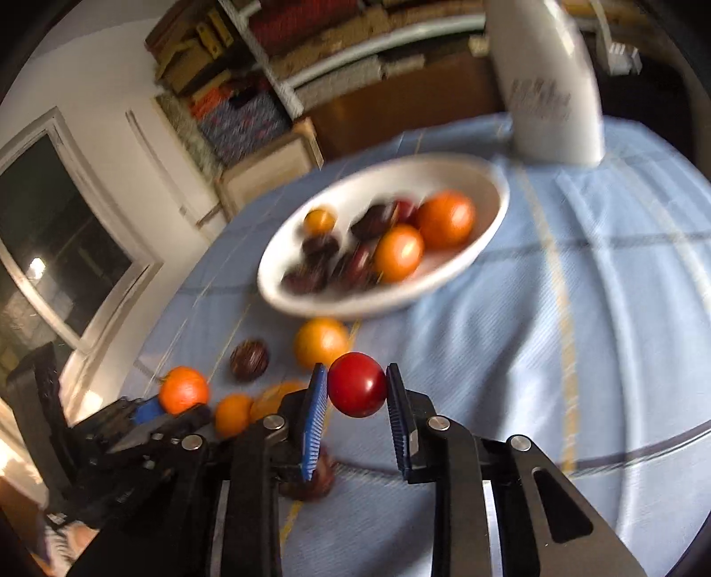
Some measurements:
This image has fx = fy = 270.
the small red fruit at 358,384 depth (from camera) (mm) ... 108
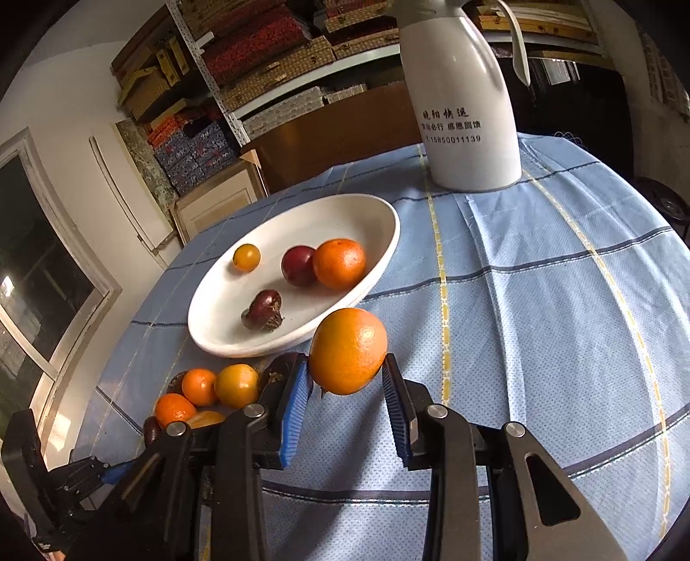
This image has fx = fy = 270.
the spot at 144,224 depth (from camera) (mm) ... 1126
